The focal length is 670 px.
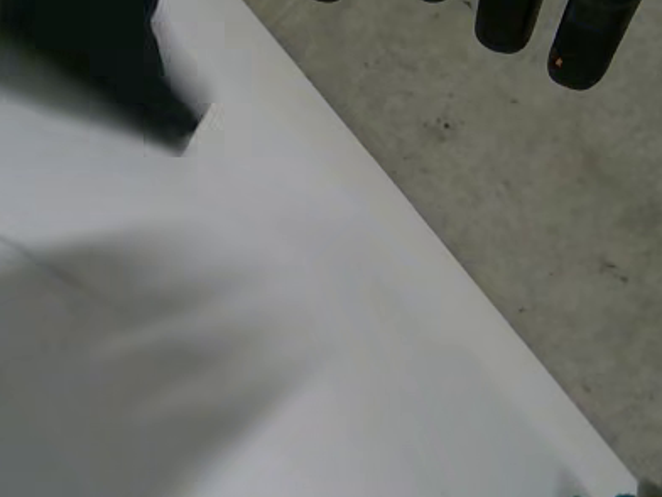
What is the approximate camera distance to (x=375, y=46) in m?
0.677

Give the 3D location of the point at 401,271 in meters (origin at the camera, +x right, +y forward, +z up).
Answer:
(0.051, 0.497, -0.017)

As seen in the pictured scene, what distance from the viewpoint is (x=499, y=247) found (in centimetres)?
66.3

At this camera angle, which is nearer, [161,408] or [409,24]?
[161,408]

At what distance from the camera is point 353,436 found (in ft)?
0.948

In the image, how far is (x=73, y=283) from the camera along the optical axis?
0.215 metres

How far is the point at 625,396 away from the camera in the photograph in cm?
64.3

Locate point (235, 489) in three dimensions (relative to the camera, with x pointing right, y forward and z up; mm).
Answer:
(-31, 213, -77)

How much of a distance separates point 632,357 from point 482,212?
194 millimetres

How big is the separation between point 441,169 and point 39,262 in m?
0.513

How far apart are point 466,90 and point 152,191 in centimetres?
43.9

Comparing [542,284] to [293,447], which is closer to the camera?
[293,447]

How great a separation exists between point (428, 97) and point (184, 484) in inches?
21.14

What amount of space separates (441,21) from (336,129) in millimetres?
149

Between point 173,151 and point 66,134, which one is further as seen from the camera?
point 173,151

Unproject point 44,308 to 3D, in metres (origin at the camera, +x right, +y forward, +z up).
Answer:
(-0.087, 0.199, -0.018)

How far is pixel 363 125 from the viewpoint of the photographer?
692mm

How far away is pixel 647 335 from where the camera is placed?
62.9cm

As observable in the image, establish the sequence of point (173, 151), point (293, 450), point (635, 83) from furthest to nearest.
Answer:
1. point (635, 83)
2. point (173, 151)
3. point (293, 450)

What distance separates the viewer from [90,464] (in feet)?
0.578

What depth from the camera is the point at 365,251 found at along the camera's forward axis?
1.518 feet

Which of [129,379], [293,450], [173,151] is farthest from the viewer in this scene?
[173,151]

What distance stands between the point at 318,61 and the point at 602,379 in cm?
42.4
